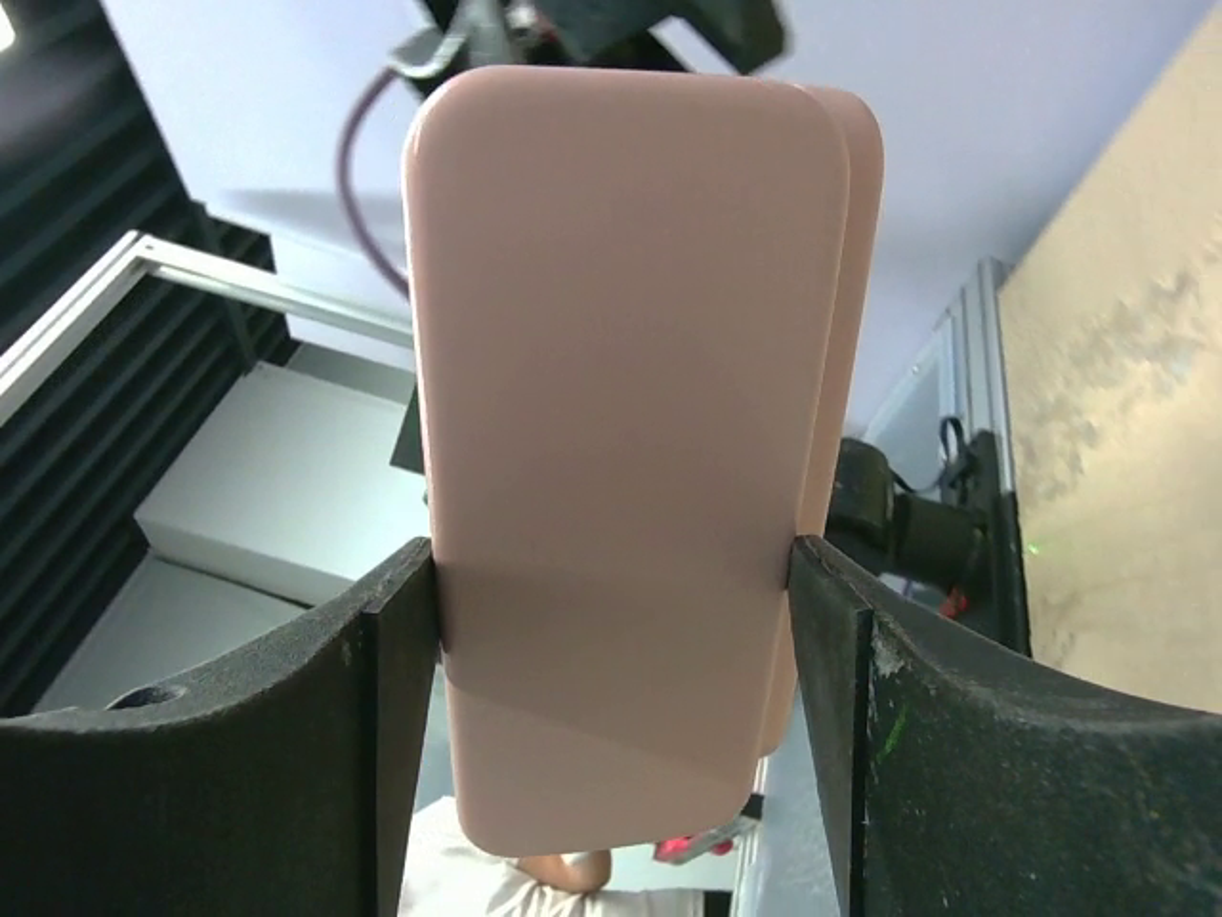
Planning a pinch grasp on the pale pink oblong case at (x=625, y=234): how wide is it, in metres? My estimate is 0.066 m.
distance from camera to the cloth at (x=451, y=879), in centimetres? 105.4 cm from the camera.
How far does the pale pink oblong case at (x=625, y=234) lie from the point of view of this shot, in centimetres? 11.3 cm or so.
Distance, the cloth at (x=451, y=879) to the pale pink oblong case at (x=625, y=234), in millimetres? I get 1151 mm.
